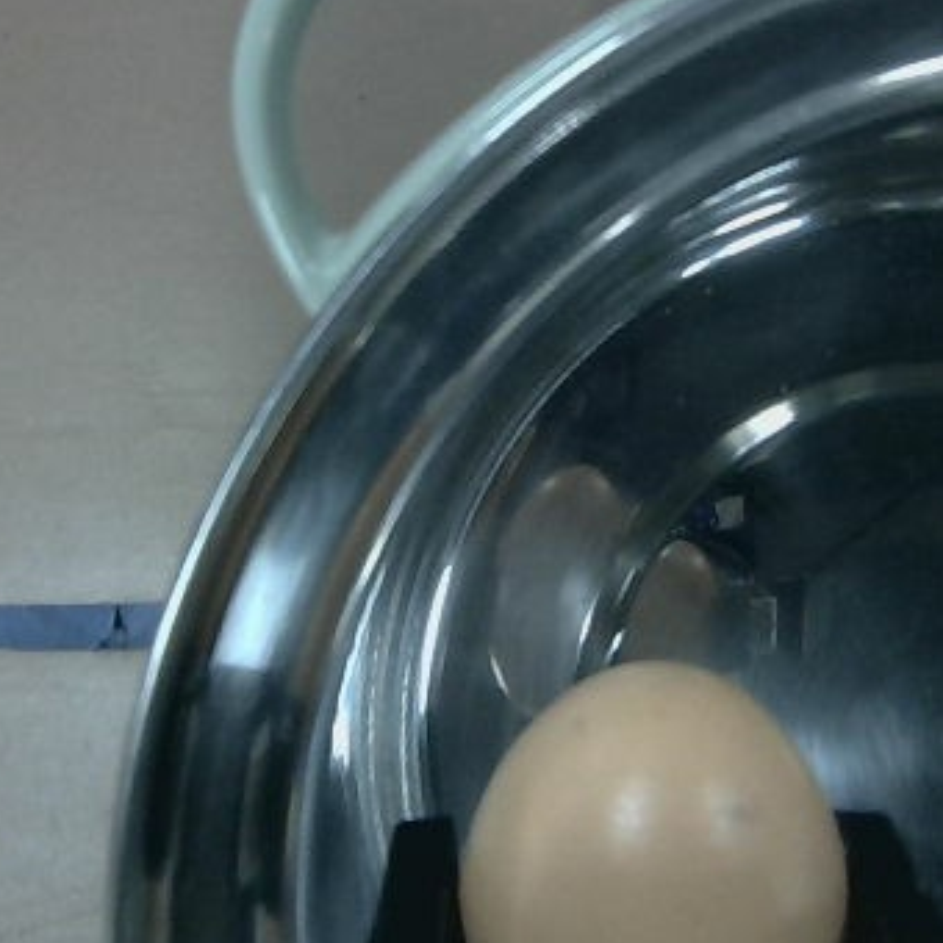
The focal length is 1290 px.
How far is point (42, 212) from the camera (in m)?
0.273
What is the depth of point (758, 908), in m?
0.128
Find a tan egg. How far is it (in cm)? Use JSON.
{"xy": [653, 888], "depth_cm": 12.8}
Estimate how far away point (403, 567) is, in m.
0.176
